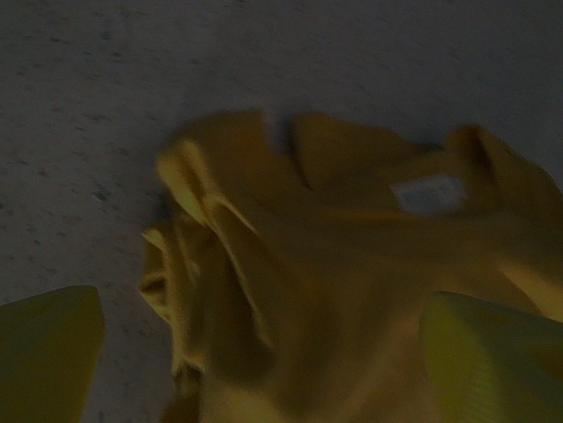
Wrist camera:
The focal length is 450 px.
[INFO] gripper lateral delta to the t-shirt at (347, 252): right by 3.1 centimetres
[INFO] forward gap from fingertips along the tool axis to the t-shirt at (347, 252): 6.1 centimetres
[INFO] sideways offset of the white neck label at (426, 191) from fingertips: right by 7.9 centimetres
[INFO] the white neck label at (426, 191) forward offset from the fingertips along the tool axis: 11.7 centimetres
